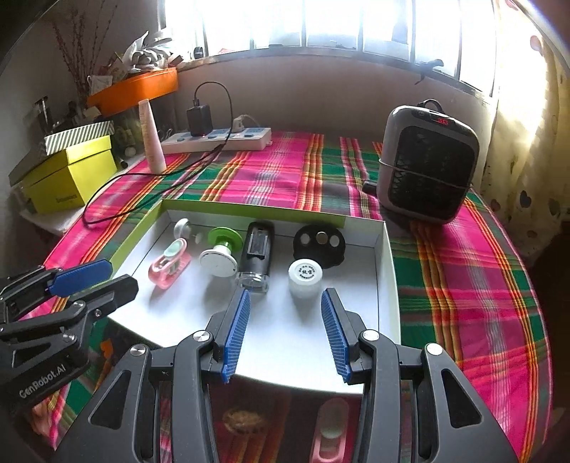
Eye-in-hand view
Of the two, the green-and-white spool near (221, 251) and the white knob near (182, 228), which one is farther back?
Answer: the white knob
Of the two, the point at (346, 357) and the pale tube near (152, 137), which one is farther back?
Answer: the pale tube near (152, 137)
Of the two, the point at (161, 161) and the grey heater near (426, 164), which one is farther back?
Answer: the point at (161, 161)
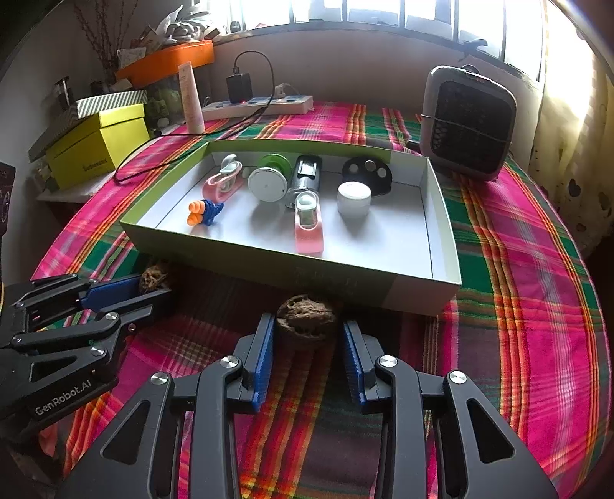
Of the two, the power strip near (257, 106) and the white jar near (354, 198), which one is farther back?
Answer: the power strip
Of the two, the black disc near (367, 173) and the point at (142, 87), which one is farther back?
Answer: the point at (142, 87)
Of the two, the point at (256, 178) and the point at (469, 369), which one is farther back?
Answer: the point at (256, 178)
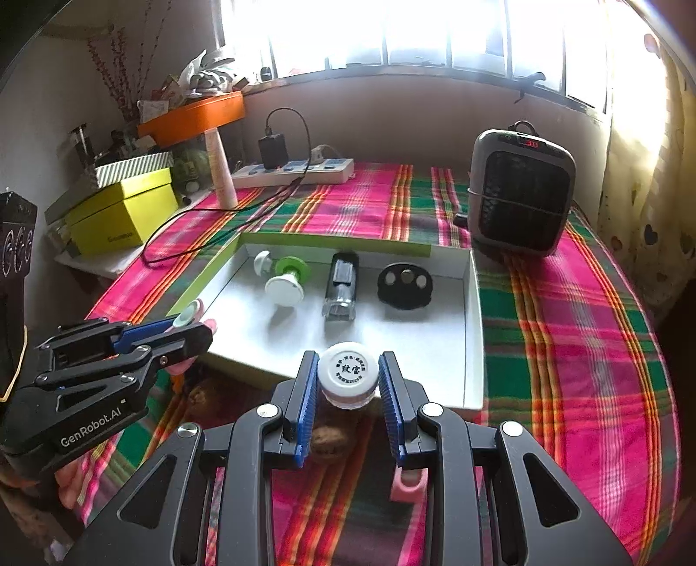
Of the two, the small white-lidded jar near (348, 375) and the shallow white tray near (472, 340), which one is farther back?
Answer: the shallow white tray
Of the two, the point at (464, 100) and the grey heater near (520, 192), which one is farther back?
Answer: the point at (464, 100)
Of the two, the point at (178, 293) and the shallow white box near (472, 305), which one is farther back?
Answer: the point at (178, 293)
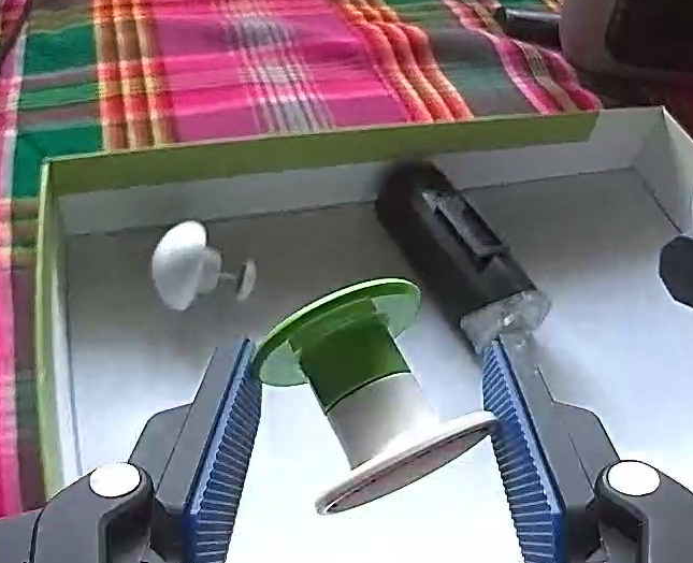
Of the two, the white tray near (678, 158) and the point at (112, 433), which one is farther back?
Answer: the white tray near (678, 158)
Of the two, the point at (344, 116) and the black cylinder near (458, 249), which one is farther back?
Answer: the point at (344, 116)
